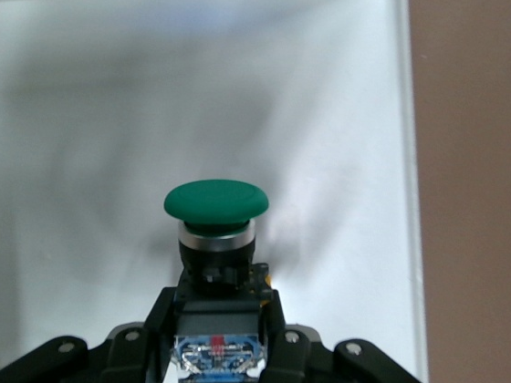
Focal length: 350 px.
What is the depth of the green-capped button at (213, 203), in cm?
13.3
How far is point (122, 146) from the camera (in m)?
0.18
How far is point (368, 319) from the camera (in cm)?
19.5
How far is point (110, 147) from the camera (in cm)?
18.4
